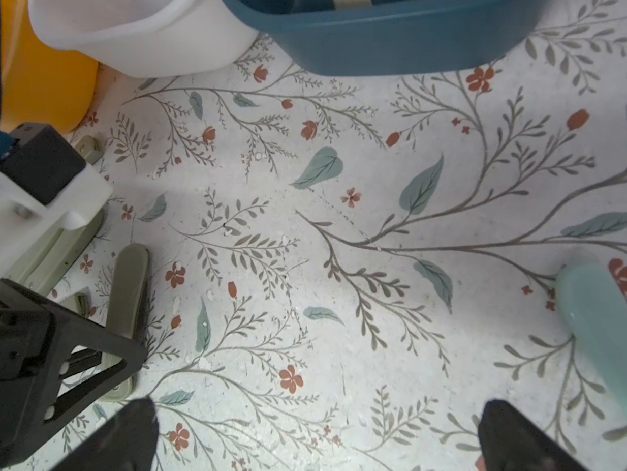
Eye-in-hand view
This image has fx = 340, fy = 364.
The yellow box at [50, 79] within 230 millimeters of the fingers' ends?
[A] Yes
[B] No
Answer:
B
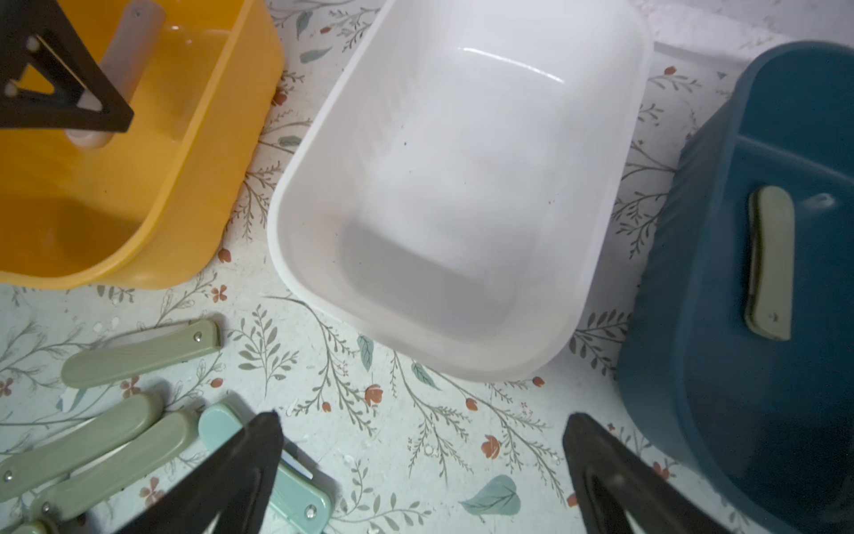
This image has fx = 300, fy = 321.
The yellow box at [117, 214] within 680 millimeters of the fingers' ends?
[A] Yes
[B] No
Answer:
A
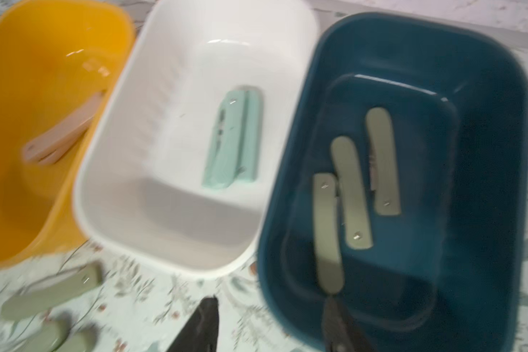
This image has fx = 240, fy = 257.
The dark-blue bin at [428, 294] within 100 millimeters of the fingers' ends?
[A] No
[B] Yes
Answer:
A
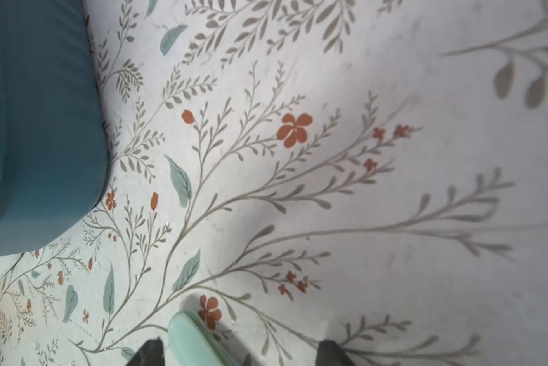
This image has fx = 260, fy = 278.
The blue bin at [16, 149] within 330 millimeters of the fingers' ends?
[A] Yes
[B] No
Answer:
A
